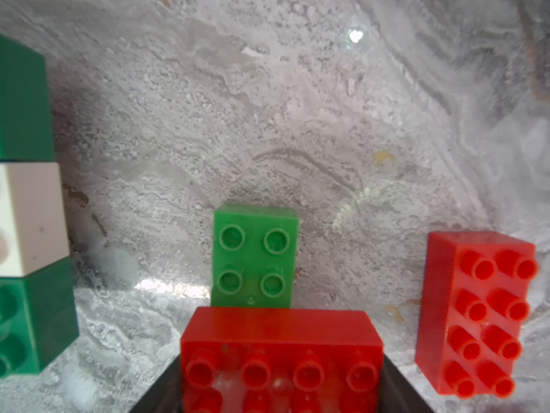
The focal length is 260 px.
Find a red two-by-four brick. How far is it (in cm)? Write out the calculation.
Pixel: (281, 369)
Edges: (182, 374), (378, 379)
Size in the image = sqrt((378 - 182)**2 + (379 - 374)**2) = 196 px
Physical size ~ 5.7 cm
Distance from the camera = focal length * physical size / size in the image = 260 * 5.7 / 196 = 7.6 cm
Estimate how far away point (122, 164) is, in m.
0.110
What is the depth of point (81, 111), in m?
0.105
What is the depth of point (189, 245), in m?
0.117
